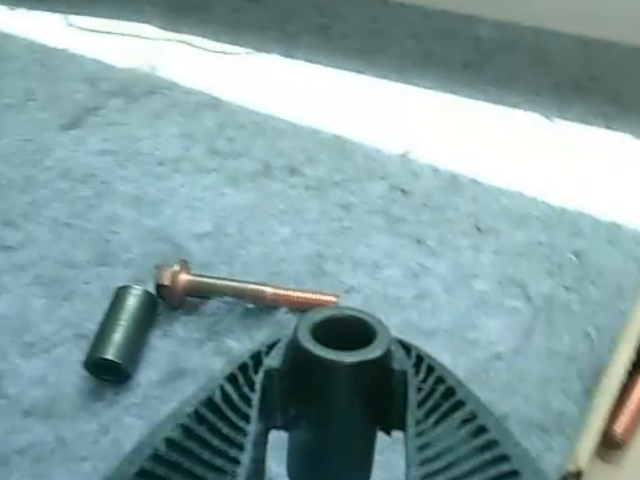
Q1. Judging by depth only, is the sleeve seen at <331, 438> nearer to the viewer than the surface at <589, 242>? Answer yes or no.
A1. yes

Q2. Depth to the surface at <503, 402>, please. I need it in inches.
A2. 8.7 in

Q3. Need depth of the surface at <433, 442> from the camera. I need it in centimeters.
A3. 9.1 cm

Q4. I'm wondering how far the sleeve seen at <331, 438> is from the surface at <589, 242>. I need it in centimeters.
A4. 21.1 cm

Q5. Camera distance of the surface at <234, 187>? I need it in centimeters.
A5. 31.3 cm

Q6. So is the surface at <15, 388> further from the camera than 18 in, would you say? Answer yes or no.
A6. no

